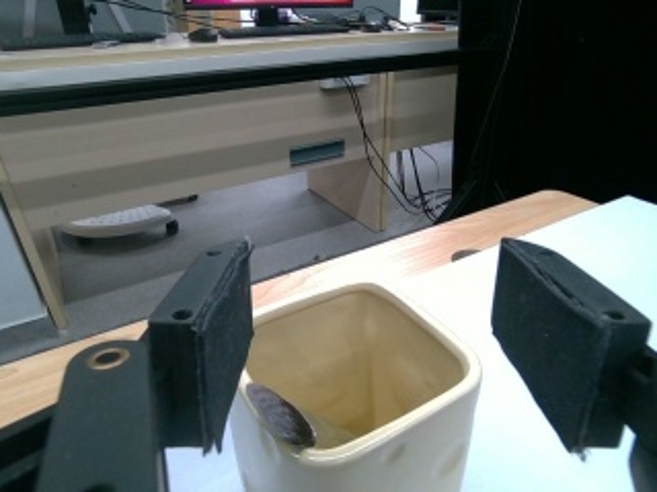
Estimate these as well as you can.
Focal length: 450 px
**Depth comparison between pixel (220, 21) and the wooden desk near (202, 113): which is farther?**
Pixel (220, 21).

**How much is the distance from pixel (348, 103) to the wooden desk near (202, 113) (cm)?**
~49.4 cm.

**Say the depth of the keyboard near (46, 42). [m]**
~1.223 m.

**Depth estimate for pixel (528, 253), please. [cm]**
~9.3 cm.

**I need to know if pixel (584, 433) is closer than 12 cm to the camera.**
Yes.

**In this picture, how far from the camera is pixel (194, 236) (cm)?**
~183.2 cm.

